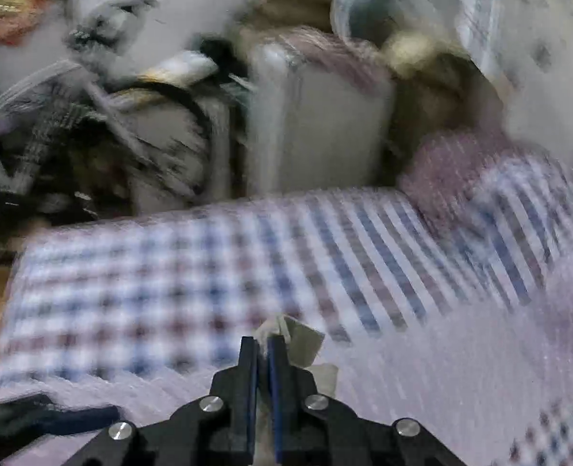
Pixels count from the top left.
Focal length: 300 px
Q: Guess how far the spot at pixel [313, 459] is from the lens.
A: The camera is 6.0 cm from the spot at pixel [313, 459].
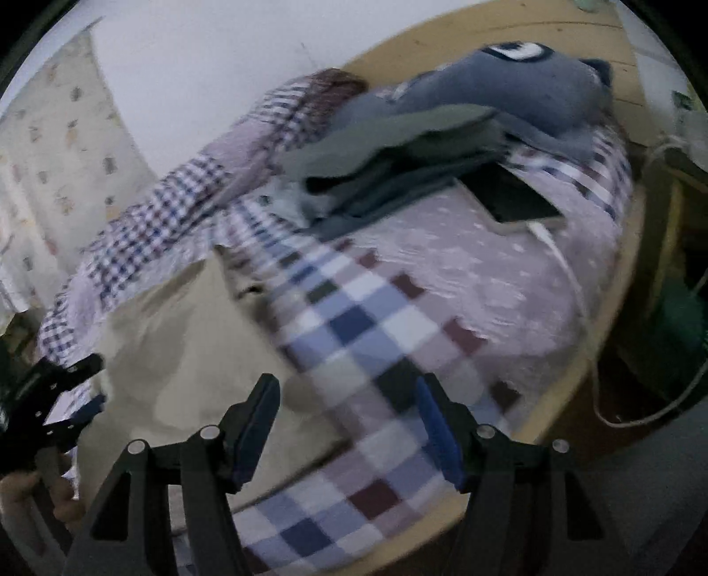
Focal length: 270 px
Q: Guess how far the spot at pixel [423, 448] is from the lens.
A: The camera is 11.5 cm from the spot at pixel [423, 448].
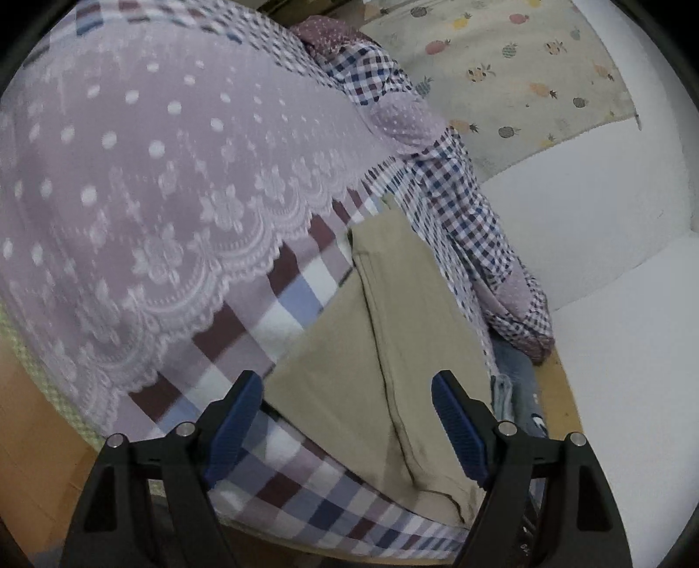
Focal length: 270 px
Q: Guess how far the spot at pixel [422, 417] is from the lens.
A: The camera is 19.5 cm from the spot at pixel [422, 417].
